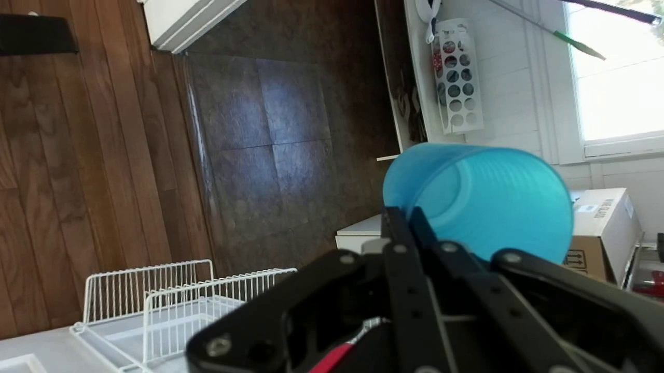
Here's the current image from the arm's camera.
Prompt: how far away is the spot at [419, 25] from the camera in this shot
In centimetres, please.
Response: 159.0cm

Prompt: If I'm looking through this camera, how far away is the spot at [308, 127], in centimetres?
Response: 149.2cm

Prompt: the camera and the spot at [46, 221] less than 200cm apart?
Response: Yes

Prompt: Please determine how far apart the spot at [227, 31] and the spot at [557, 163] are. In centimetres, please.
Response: 136.9cm

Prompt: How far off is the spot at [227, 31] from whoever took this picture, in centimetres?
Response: 126.4cm

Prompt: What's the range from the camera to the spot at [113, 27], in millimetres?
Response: 1020mm

